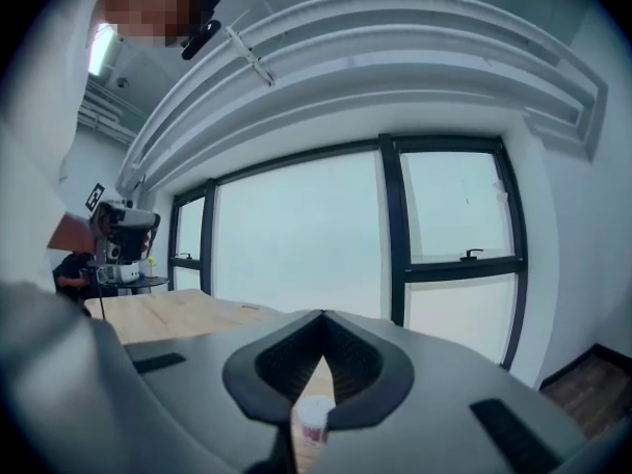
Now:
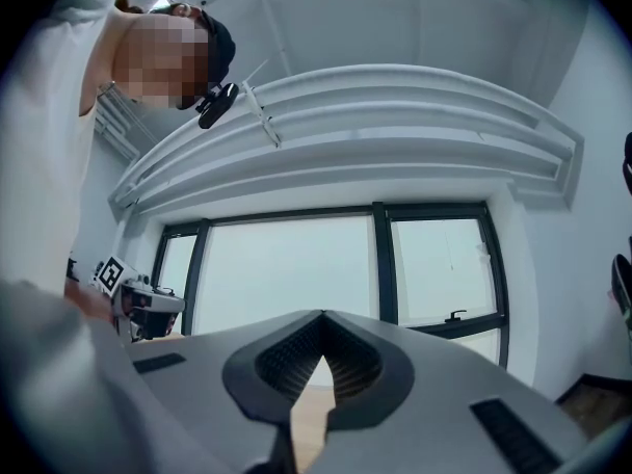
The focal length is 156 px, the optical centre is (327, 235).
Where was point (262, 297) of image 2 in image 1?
[272, 244]
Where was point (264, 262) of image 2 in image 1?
[272, 209]
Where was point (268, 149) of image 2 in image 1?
[262, 90]
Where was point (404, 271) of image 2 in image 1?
[416, 206]
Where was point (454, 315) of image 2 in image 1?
[470, 254]
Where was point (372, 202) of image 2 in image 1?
[378, 134]
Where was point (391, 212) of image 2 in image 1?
[399, 143]
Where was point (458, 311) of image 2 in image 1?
[474, 250]
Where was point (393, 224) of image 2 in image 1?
[402, 156]
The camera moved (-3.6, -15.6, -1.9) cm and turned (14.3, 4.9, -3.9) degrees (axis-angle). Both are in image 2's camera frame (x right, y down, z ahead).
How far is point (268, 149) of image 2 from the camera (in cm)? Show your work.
Same point in image 1: (262, 90)
Lens distortion: too large to triangulate
Depth by eye ≈ 91.7 cm
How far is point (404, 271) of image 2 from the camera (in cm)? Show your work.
Same point in image 1: (416, 206)
Lens distortion: too large to triangulate
Depth by eye ≈ 96.4 cm
